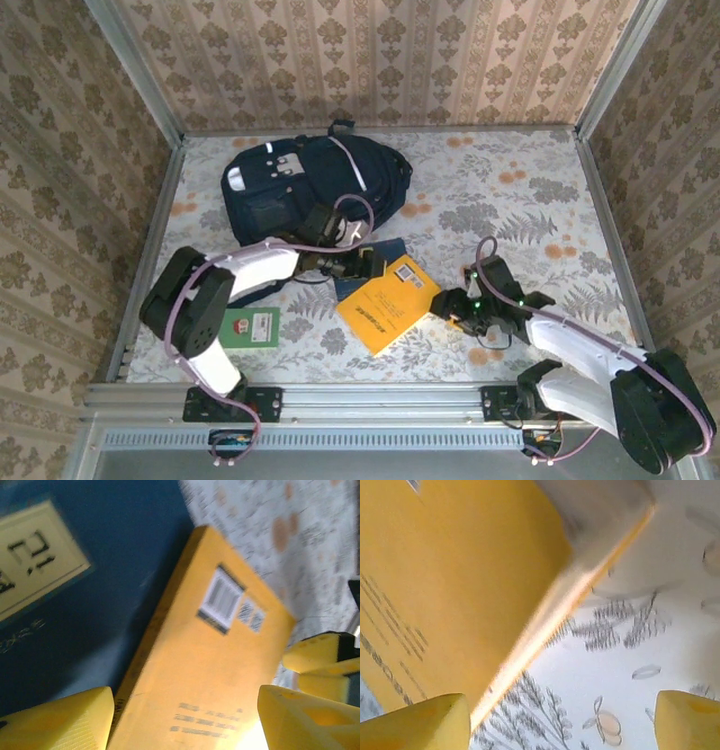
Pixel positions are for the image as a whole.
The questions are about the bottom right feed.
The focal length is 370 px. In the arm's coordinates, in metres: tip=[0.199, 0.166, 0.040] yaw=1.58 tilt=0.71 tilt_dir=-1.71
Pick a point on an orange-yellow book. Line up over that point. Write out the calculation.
Orange-yellow book: at (415, 532)
Going straight down, the gripper lands at: (623, 657)
Error right in the image ~ -0.062 m
Error up in the image ~ 0.037 m
Image right, in the arm's axes = (cos(yaw), sin(yaw)) = (cos(1.58), sin(1.58)) = (-0.009, 1.000)
Image up, in the arm's axes = (-sin(yaw), cos(yaw)) = (-1.000, -0.009)
Move = error right * image right + error up * image up = -0.062 * (-0.009, 1.000) + 0.037 * (-1.000, -0.009) = (-0.036, -0.062) m
Goal = tip + move = (0.199, 0.166) + (-0.036, -0.062) = (0.163, 0.104) m
Distance to move = sqrt((-0.036)**2 + (-0.062)**2) = 0.072 m
Lined up already (within 0.02 m)? 0.072 >= 0.02, so no
